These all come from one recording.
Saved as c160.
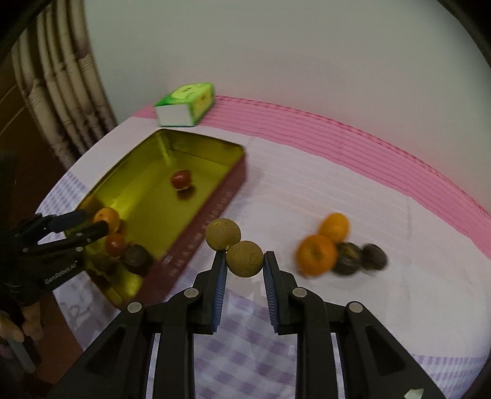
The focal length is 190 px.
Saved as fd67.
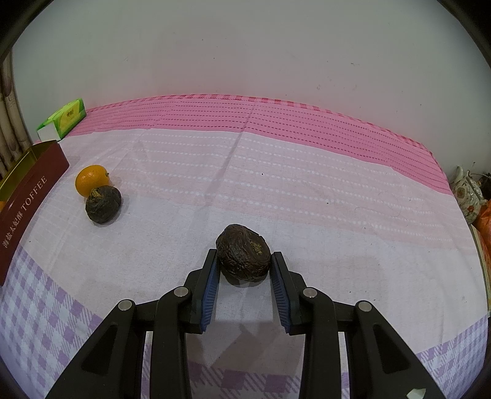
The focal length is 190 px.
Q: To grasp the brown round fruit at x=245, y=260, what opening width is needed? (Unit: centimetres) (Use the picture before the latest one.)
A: 2.3 centimetres.
